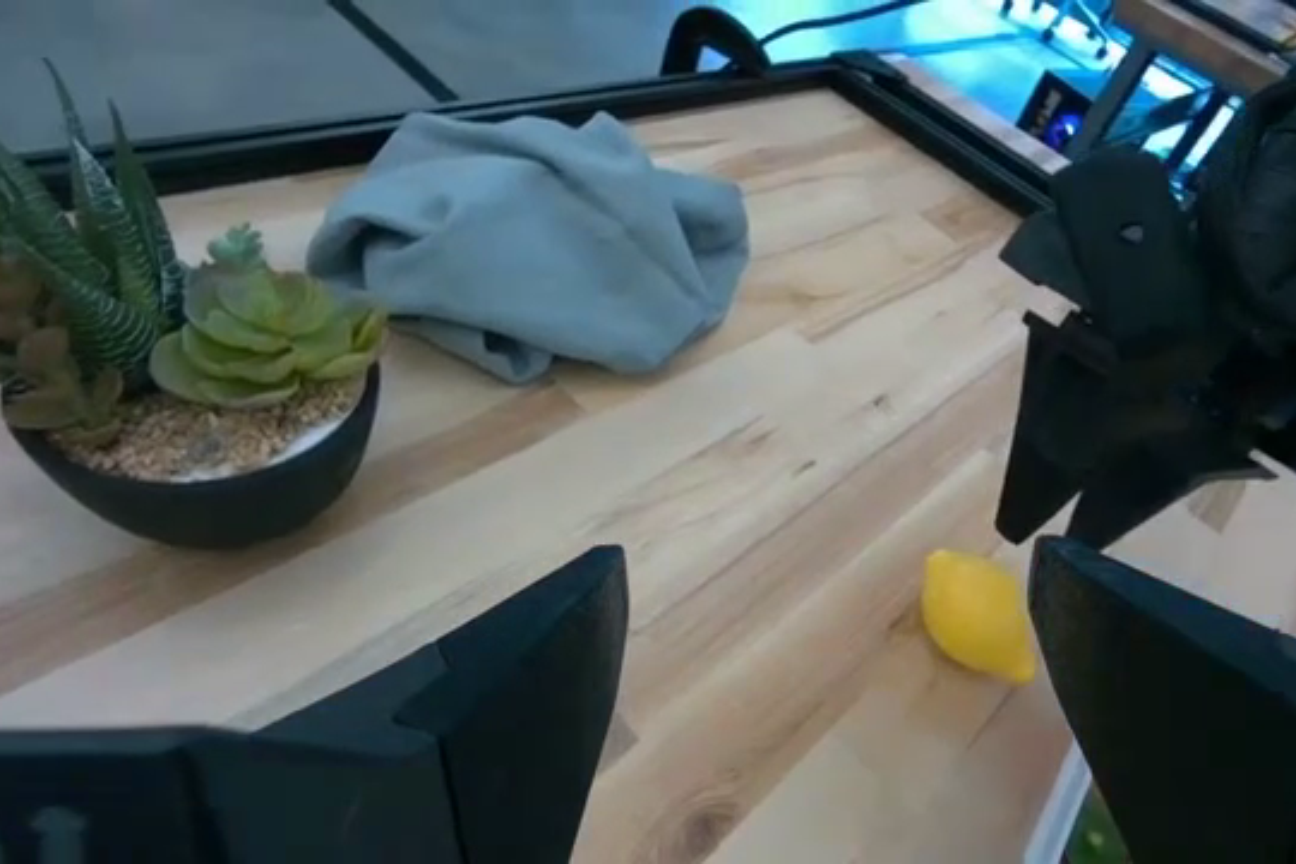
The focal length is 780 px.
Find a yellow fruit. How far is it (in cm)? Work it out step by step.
Location: (973, 591)
Endpoints: (973, 669), (990, 560)
Size in the image = √((990 - 973)² + (669 - 560)²) = 110 px
Actual size ≈ 4.6 cm
Depth = focal length · actual size / size in the image = 780 · 4.6 / 110 = 32.6 cm
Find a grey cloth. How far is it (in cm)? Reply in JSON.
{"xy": [536, 248], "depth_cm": 36.4}
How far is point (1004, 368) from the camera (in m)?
0.512
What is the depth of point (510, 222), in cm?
36.2
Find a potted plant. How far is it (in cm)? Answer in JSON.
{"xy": [188, 375], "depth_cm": 23.7}
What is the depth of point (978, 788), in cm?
30.4
